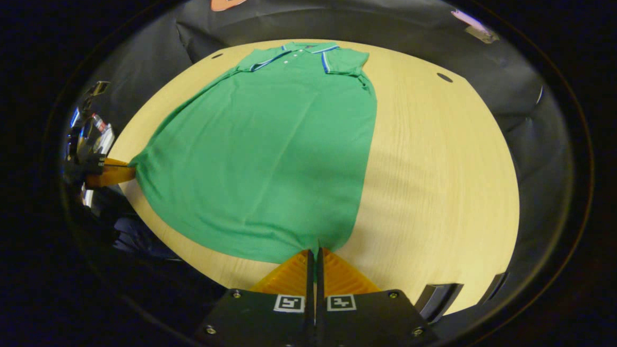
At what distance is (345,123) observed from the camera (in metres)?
0.203

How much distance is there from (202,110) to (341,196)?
0.290 meters

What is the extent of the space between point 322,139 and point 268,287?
0.173 m

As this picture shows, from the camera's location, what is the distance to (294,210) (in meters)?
0.155

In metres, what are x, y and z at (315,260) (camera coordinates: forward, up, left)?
(0.123, -0.080, -0.005)

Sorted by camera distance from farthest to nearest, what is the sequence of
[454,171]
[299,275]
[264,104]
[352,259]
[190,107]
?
[190,107] → [264,104] → [454,171] → [352,259] → [299,275]

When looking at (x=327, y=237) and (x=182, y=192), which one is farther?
(x=182, y=192)

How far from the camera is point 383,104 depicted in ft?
0.729

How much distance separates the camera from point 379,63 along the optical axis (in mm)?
310

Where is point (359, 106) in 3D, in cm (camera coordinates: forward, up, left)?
(21.9, 11.0, -7.3)

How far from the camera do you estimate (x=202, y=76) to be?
35.2 cm

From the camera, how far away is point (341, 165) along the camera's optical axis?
175 millimetres

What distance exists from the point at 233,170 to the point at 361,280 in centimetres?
17.4

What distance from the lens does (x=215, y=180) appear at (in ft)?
0.580

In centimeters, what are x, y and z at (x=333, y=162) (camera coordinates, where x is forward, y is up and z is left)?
(17.8, 1.4, -2.7)

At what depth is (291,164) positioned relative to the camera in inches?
7.05

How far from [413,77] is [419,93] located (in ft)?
0.295

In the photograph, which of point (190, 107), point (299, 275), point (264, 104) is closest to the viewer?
point (299, 275)

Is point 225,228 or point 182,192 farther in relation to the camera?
point 182,192

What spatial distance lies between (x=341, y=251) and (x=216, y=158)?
0.606 feet

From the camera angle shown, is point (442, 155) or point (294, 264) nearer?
point (294, 264)

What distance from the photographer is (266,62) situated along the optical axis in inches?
12.57

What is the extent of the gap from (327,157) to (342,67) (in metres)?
0.256
